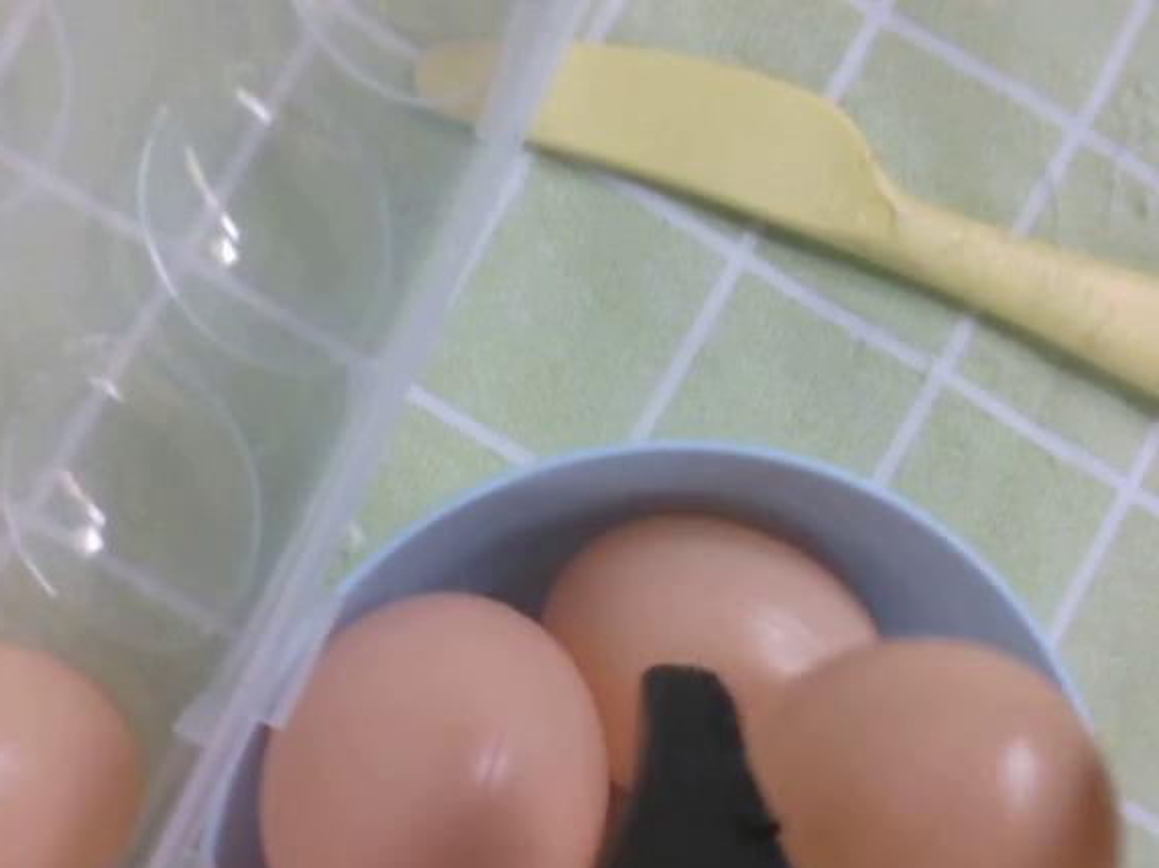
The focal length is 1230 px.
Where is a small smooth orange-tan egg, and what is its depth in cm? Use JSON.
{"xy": [704, 590], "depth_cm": 16.8}
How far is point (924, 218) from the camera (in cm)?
21.8
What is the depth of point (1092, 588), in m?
0.221
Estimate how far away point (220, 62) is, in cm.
20.9
